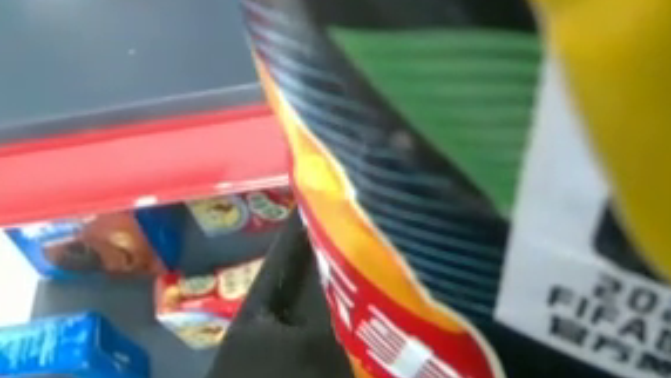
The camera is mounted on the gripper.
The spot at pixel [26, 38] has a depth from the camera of 15 inches.
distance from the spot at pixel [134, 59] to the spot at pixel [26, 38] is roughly 2 inches
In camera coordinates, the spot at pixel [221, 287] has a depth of 23 inches.
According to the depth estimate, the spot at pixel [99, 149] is 13 inches from the camera.
